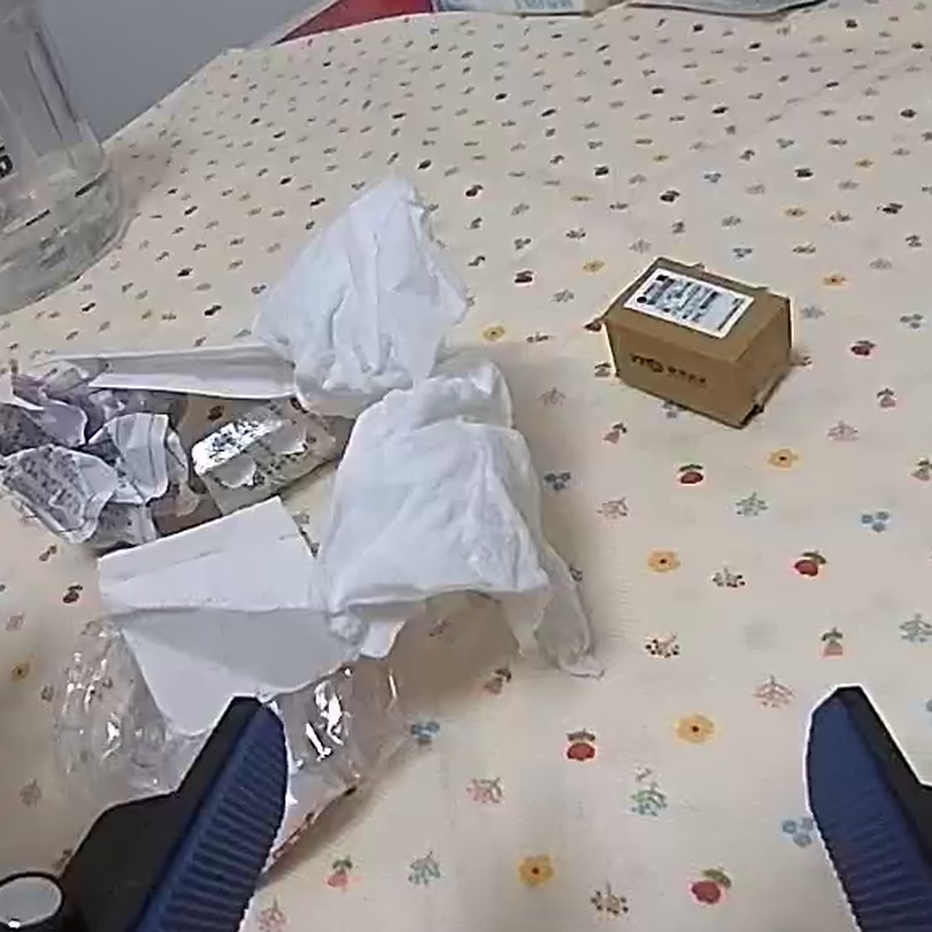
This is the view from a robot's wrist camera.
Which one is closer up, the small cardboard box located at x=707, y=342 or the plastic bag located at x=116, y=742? The closer one is the plastic bag.
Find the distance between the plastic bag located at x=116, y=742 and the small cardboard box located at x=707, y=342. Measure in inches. They're about 7.4 in apart.
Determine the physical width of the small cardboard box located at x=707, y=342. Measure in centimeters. Just about 5.4 cm.
